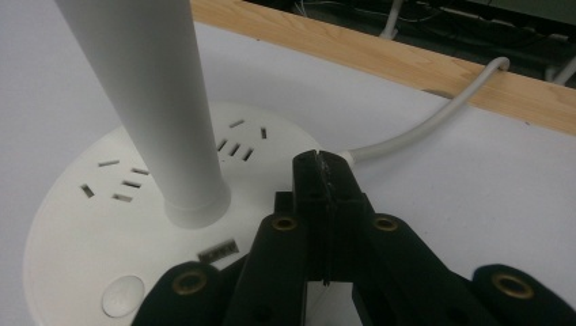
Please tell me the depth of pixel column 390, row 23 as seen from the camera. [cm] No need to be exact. 154 centimeters
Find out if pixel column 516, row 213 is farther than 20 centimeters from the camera nope
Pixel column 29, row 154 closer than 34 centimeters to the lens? yep
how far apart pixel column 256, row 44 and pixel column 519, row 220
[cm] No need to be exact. 21 centimeters
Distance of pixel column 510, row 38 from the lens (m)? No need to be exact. 1.55 meters
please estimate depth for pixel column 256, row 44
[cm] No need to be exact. 24 centimeters
